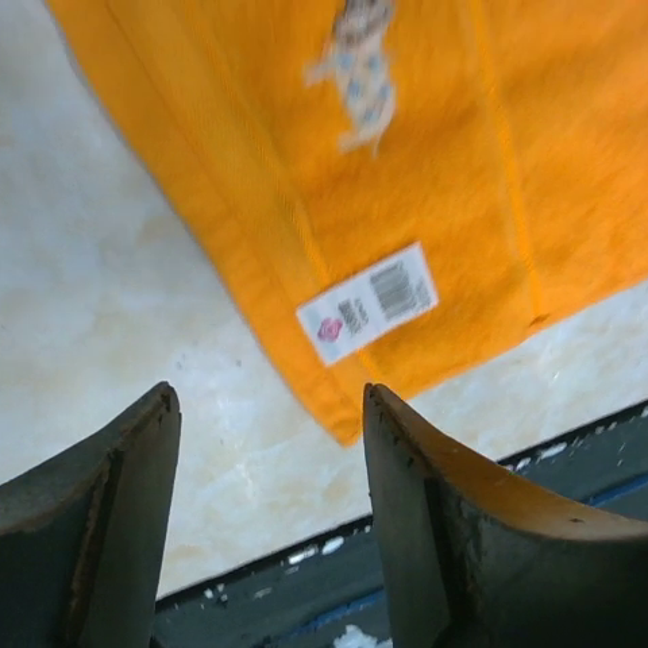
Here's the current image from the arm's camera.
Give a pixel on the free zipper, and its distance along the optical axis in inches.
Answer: Not in this picture.
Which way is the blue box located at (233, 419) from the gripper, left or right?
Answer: No blue box in view.
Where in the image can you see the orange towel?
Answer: (552, 149)
